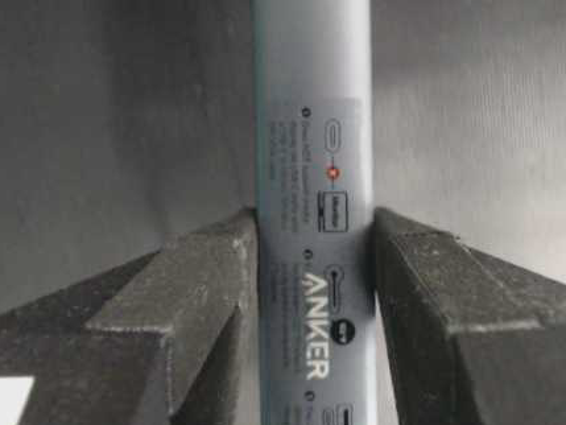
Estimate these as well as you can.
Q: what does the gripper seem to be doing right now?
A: grasping the Anker-labelled item
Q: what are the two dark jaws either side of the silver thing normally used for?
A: gripping and holding objects
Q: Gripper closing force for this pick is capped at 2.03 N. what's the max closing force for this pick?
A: 2.03 N
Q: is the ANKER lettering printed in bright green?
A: no, it's whitish
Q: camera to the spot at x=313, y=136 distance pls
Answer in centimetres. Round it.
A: approximately 15 centimetres
